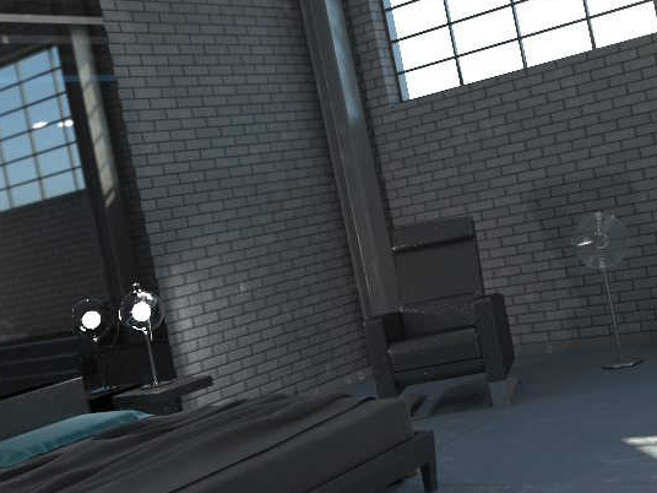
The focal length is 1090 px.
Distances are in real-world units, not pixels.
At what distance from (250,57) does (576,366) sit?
3.19 metres

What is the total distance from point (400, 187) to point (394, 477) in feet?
13.5

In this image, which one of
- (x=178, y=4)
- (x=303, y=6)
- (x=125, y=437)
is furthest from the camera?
(x=303, y=6)

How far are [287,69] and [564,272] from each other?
2565 millimetres

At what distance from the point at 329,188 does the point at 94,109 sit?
2.31 meters

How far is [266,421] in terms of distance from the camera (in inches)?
175

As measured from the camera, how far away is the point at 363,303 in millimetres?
8320

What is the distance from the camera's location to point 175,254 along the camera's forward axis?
709 centimetres

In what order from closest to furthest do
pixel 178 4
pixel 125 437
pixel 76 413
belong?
pixel 125 437 < pixel 76 413 < pixel 178 4

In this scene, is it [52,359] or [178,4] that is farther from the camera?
[178,4]

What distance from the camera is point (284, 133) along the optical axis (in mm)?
8067

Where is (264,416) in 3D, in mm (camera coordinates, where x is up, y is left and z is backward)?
(-733, 275, -4752)

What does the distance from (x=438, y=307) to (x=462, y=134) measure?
1.70m

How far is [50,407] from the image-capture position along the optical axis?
5.88m

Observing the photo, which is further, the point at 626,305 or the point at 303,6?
the point at 303,6

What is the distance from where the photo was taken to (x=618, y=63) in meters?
7.07

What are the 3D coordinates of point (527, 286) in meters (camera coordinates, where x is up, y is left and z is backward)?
(-0.29, -1.43, -7.74)

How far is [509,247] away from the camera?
7789 millimetres

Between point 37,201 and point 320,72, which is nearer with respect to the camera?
point 37,201

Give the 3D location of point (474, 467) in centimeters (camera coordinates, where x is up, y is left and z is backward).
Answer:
(-100, -67, -492)

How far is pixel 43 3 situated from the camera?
6381 mm

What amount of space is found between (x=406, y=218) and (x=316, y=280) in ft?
2.79

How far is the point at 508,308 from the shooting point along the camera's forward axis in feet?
25.8
